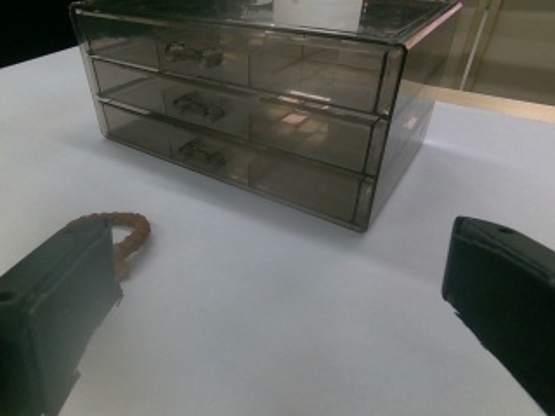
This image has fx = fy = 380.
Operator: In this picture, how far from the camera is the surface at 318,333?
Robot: 169 mm
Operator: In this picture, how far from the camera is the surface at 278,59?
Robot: 193 mm
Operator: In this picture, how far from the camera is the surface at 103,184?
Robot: 256 mm
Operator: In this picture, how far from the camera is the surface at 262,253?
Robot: 206 mm
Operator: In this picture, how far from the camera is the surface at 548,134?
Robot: 318 mm
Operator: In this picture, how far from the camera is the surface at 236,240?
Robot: 215 mm
